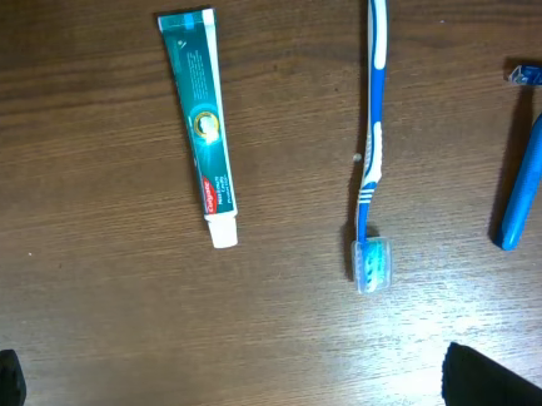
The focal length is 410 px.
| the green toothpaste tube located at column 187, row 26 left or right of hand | left |
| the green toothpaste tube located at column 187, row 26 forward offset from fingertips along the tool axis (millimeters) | 202 |
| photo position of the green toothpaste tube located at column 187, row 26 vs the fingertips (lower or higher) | higher |
